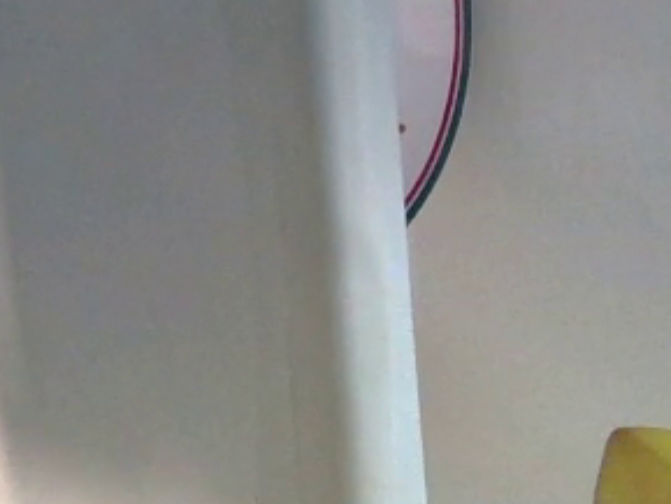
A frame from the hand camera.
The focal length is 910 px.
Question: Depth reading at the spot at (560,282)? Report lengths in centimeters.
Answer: 32.5 cm.

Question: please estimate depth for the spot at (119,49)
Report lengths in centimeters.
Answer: It's 15.0 cm away.

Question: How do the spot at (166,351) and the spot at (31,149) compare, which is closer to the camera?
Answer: The spot at (166,351) is closer.

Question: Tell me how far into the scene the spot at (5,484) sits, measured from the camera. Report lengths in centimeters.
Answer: About 22.4 cm.

